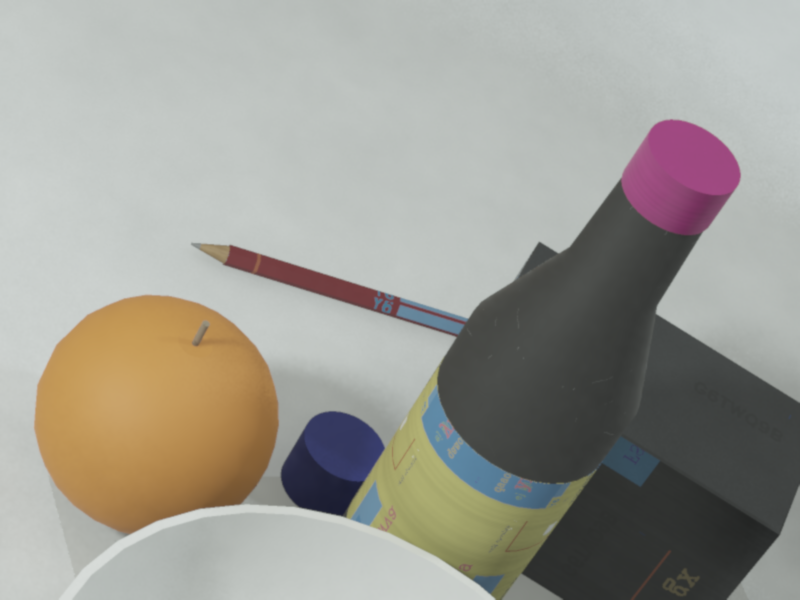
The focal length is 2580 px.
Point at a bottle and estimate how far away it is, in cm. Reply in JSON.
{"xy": [547, 372], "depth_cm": 77.5}
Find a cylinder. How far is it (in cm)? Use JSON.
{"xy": [330, 462], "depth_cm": 90.0}
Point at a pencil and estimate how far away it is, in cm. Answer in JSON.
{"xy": [334, 288], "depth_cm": 98.6}
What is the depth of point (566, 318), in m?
0.77
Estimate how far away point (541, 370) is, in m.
0.78
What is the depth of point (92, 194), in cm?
97.6
